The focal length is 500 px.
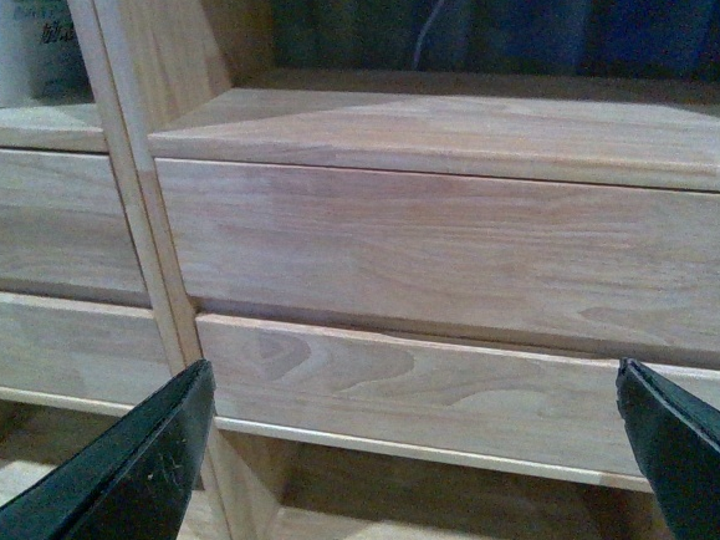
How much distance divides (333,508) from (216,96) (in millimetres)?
704

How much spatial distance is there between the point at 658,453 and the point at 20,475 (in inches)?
48.90

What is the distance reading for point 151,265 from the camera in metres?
0.448

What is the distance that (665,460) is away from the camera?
0.278 ft

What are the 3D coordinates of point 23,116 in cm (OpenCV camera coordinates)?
(-29.3, -13.4, 43.3)

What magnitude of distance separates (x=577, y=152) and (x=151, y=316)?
411 millimetres

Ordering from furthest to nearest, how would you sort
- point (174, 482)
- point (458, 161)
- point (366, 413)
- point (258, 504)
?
point (258, 504) > point (366, 413) > point (458, 161) > point (174, 482)

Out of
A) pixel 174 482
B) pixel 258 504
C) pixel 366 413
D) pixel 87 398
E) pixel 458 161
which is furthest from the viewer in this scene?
pixel 258 504

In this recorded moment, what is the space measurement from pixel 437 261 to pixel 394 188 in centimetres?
6.9

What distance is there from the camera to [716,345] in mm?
378

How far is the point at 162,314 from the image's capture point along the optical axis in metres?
0.480

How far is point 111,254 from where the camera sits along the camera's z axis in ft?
1.500

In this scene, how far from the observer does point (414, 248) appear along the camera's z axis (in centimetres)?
38.2

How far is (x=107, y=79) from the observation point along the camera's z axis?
0.357m

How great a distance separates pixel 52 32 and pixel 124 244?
229 millimetres

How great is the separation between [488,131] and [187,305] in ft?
1.020

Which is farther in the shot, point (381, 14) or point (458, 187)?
point (381, 14)

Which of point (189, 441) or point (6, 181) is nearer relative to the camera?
point (189, 441)

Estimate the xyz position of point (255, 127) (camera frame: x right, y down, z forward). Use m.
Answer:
(-0.083, -0.114, 0.397)

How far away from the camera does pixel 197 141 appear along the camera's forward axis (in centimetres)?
37.5

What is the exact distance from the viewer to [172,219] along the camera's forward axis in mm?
415

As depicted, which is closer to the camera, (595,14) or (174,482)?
(174,482)

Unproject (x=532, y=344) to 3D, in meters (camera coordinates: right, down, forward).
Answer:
(0.147, 0.063, 0.418)
